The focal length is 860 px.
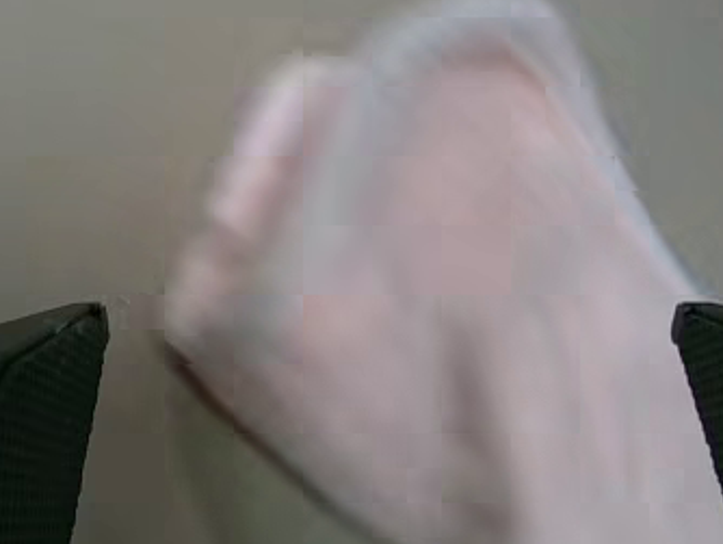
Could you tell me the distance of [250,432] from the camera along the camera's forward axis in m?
0.139

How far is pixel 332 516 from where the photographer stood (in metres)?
0.146

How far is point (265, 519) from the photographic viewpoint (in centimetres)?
13.5

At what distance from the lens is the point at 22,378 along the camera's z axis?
75mm

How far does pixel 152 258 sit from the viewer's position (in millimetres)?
134

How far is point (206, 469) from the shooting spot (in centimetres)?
12.9

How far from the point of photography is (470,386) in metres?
0.173

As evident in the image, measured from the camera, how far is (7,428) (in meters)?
0.071

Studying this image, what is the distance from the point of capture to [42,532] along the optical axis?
0.079 metres
